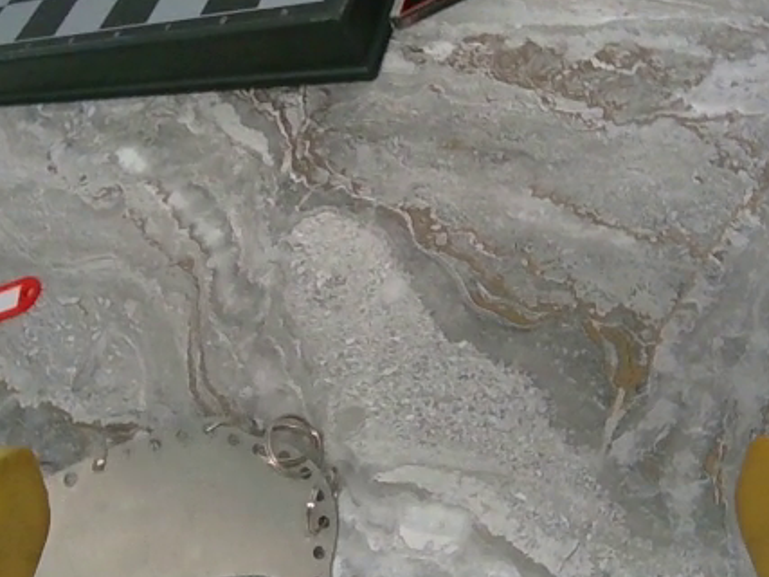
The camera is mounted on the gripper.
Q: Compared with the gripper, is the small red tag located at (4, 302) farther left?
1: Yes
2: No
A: 1
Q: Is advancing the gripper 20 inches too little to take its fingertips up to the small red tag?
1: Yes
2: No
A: 2
